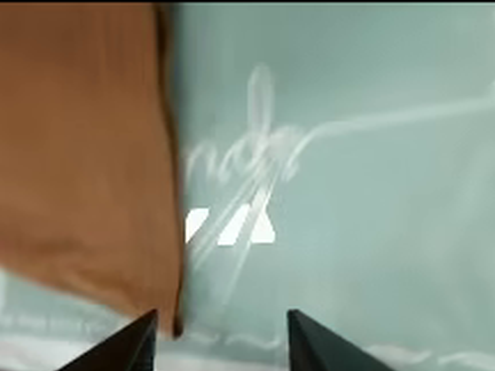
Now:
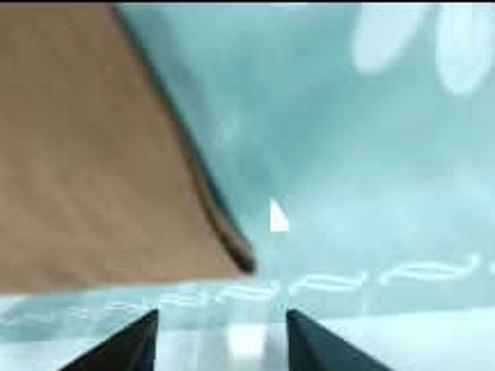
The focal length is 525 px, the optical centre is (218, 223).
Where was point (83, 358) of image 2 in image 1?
on the gripper
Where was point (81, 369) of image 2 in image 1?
on the gripper
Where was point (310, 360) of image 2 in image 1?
on the gripper
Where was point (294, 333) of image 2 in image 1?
on the gripper
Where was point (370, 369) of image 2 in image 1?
on the gripper
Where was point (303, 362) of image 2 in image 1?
on the gripper
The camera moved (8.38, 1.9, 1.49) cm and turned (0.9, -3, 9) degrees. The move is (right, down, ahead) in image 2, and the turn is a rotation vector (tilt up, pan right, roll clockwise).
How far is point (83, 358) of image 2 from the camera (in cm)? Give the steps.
Same point in image 1: it moves with the camera, so can't triangulate
Depth ≈ 14.7 cm
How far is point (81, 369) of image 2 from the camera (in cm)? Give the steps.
Same point in image 1: it moves with the camera, so can't triangulate
Depth ≈ 13.9 cm
